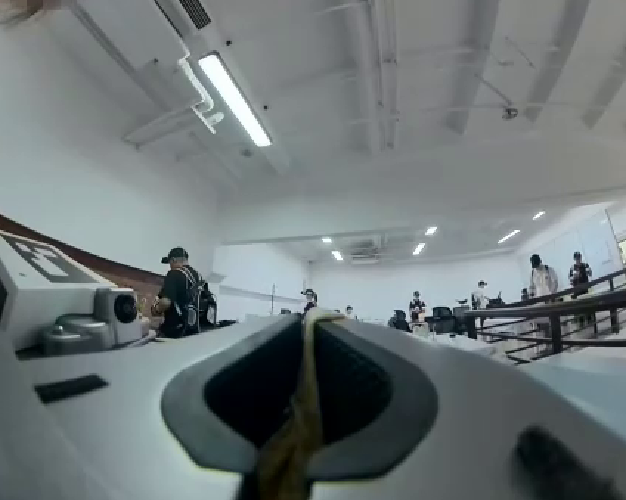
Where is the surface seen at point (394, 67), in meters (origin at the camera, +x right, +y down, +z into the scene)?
(0.853, -1.801, 1.668)

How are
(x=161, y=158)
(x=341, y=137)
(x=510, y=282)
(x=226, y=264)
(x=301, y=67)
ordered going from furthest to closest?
1. (x=510, y=282)
2. (x=226, y=264)
3. (x=341, y=137)
4. (x=161, y=158)
5. (x=301, y=67)

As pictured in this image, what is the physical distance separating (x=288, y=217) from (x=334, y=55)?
2178 mm

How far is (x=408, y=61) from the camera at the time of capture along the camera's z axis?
1.744 meters

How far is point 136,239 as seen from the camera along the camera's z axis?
210.7 centimetres

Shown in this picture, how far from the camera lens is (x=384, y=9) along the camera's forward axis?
1.131 meters

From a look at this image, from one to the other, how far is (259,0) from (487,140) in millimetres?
3548

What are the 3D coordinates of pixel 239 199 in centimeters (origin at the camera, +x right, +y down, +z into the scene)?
(-120.5, -79.8, 344.7)

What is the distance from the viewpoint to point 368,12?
1151 mm

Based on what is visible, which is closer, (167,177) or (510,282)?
(167,177)

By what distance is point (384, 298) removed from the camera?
4931mm

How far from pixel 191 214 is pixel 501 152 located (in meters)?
4.736

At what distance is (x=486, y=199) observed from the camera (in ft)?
8.300

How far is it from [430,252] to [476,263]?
3.959ft

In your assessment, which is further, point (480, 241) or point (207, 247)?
point (480, 241)

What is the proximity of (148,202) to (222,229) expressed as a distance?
4.252 feet

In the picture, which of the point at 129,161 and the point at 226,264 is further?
the point at 226,264

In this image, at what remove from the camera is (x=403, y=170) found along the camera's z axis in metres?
2.879

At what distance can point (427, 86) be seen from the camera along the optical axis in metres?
2.036

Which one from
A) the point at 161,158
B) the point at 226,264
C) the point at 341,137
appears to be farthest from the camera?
the point at 226,264

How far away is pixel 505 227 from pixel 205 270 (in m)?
6.068

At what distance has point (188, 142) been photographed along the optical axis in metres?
2.462

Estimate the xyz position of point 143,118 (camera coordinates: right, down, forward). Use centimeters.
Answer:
(-208.1, -149.6, 196.3)
